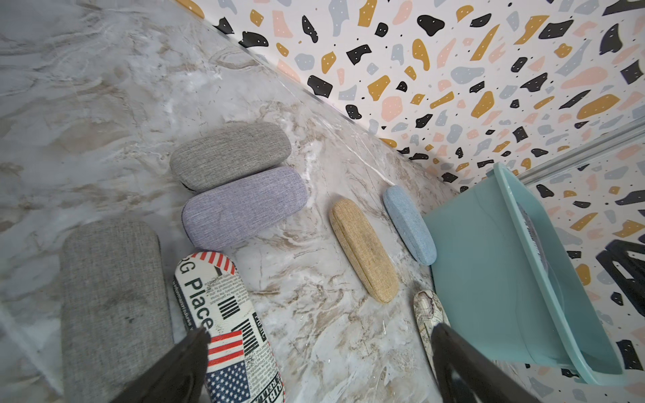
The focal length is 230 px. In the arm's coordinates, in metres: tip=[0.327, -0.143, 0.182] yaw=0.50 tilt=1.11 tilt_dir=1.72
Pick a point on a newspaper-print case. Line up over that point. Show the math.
Newspaper-print case: pixel (243, 375)
Going straight down, the gripper lands at: (227, 345)
Offset right in the image ~ 0.017 m
Offset up in the image ~ -0.021 m
Image right, in the arm's axes = (cos(yaw), sin(yaw)) = (cos(0.50), sin(0.50)) = (0.878, 0.479)
Image up, in the arm's axes = (-sin(yaw), cos(yaw)) = (-0.479, 0.878)
Move = offset right * image right + offset up * image up = 0.017 * (0.878, 0.479) + (-0.021) * (-0.479, 0.878) = (0.025, -0.010) m
Goal = tip + move = (0.327, -0.143) + (0.025, -0.010) = (0.352, -0.153) m
Distance to move = sqrt(0.025**2 + (-0.010)**2) = 0.027 m
Lined up before moving (within 0.02 m)? 0.027 >= 0.02, so no
